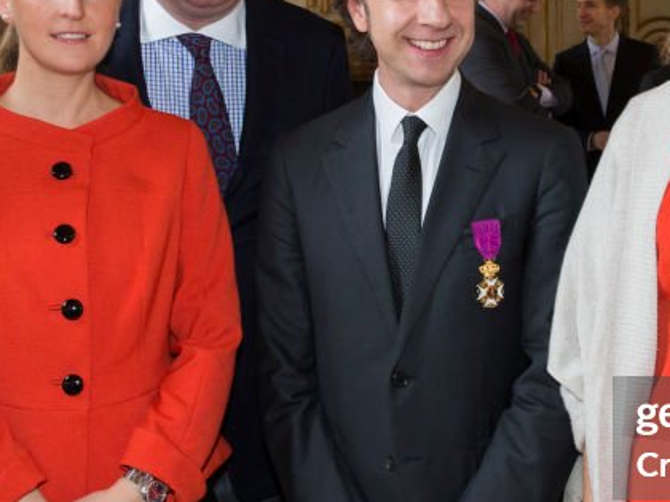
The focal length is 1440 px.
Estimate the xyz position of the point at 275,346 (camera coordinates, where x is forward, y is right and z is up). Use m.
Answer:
(2.39, -0.10, -0.16)

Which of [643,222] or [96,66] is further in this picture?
[96,66]

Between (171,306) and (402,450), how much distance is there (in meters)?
0.44

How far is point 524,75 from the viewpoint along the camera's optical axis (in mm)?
5621

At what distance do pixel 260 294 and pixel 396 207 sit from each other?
0.28m

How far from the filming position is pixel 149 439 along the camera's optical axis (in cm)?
222

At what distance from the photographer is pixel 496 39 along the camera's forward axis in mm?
5339

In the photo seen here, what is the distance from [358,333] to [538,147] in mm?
421

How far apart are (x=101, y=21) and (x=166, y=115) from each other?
0.64 ft

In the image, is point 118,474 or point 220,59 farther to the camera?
point 220,59

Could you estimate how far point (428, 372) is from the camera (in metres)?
2.25

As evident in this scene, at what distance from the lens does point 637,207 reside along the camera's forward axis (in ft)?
6.69

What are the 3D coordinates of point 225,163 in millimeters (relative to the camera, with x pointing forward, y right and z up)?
(2679, -200, 162)

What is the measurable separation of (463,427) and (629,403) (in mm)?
326

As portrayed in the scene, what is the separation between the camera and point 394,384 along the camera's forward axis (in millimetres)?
2261

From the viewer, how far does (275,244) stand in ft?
7.86

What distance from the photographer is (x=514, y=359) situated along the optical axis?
2.32 metres

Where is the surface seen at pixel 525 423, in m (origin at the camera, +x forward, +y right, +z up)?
(2.24, 0.30, -0.27)

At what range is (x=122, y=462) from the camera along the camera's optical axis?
223 cm

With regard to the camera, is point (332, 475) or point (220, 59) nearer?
point (332, 475)

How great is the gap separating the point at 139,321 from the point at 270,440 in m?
0.31
